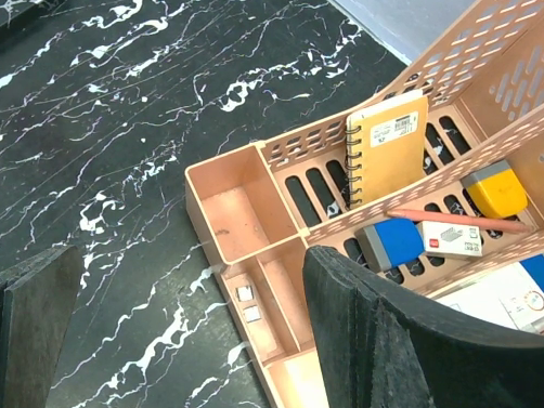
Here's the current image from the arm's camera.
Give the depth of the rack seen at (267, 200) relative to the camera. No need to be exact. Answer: 0.37 metres
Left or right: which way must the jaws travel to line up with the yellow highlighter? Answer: Right
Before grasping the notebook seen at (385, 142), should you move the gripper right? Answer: Yes
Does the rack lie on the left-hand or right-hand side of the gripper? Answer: Right
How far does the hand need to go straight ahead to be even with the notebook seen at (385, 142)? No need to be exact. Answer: 0.20 metres
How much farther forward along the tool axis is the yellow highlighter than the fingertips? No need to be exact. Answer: 0.19 metres
